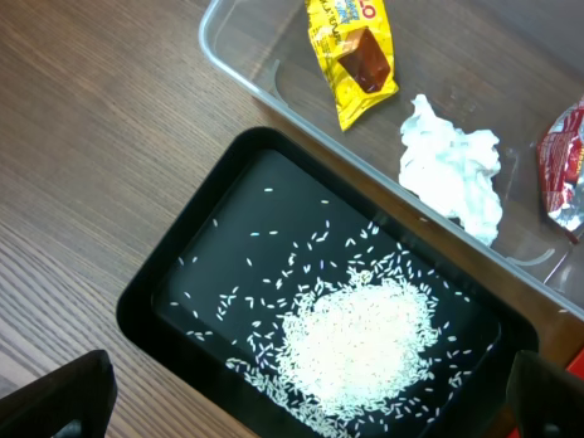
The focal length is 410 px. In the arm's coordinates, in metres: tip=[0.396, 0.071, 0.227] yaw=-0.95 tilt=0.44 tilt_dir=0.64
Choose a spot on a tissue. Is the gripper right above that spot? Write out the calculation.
Tissue: at (449, 159)
Spot straight below the gripper: (316, 264)
Gap right in the picture ≈ 0.096 m
Gap up in the picture ≈ 0.080 m
Picture right, in the arm's axes = (cos(yaw), sin(yaw)) = (cos(-0.95), sin(-0.95)) = (0.582, -0.813)
Picture up, in the arm's axes = (-sin(yaw), cos(yaw)) = (0.813, 0.582)
Move = gap right × picture right + gap up × picture up = 0.096 × (0.582, -0.813) + 0.080 × (0.813, 0.582) = (0.121, -0.031) m
Goal = tip + move = (0.396, 0.071) + (0.121, -0.031) = (0.517, 0.040) m
Distance to move = √(0.121² + (-0.031)²) = 0.125 m
Lined up (within 0.02 m)? 0.125 ≥ 0.02, so no
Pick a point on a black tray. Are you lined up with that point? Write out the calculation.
Black tray: at (268, 193)
Spot straight below the gripper: (316, 264)
Gap right in the picture ≈ -0.039 m
Gap up in the picture ≈ 0.057 m
Picture right, in the arm's axes = (cos(yaw), sin(yaw)) = (cos(-0.95), sin(-0.95)) = (0.582, -0.813)
Picture up, in the arm's axes = (-sin(yaw), cos(yaw)) = (0.813, 0.582)
Move = gap right × picture right + gap up × picture up = -0.039 × (0.582, -0.813) + 0.057 × (0.813, 0.582) = (0.024, 0.065) m
Goal = tip + move = (0.396, 0.071) + (0.024, 0.065) = (0.420, 0.136) m
Distance to move = √(0.024² + 0.065²) = 0.069 m
Lined up (within 0.02 m)? 0.069 ≥ 0.02, so no
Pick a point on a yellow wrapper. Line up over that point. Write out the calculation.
Yellow wrapper: at (349, 25)
Spot straight below the gripper: (316, 264)
Gap right in the picture ≈ 0.020 m
Gap up in the picture ≈ 0.165 m
Picture right, in the arm's axes = (cos(yaw), sin(yaw)) = (cos(-0.95), sin(-0.95)) = (0.582, -0.813)
Picture up, in the arm's axes = (-sin(yaw), cos(yaw)) = (0.813, 0.582)
Move = gap right × picture right + gap up × picture up = 0.020 × (0.582, -0.813) + 0.165 × (0.813, 0.582) = (0.146, 0.080) m
Goal = tip + move = (0.396, 0.071) + (0.146, 0.080) = (0.542, 0.151) m
Distance to move = √(0.146² + 0.080²) = 0.166 m
Lined up before the move (within 0.02 m)? 0.166 ≥ 0.02, so no
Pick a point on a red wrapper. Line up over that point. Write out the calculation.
Red wrapper: at (582, 145)
Spot straight below the gripper: (316, 264)
Gap right in the picture ≈ 0.180 m
Gap up in the picture ≈ 0.089 m
Picture right, in the arm's axes = (cos(yaw), sin(yaw)) = (cos(-0.95), sin(-0.95)) = (0.582, -0.813)
Picture up, in the arm's axes = (-sin(yaw), cos(yaw)) = (0.813, 0.582)
Move = gap right × picture right + gap up × picture up = 0.180 × (0.582, -0.813) + 0.089 × (0.813, 0.582) = (0.177, -0.095) m
Goal = tip + move = (0.396, 0.071) + (0.177, -0.095) = (0.573, -0.024) m
Distance to move = √(0.177² + (-0.095)²) = 0.201 m
Lined up before the move (within 0.02 m)? 0.201 ≥ 0.02, so no
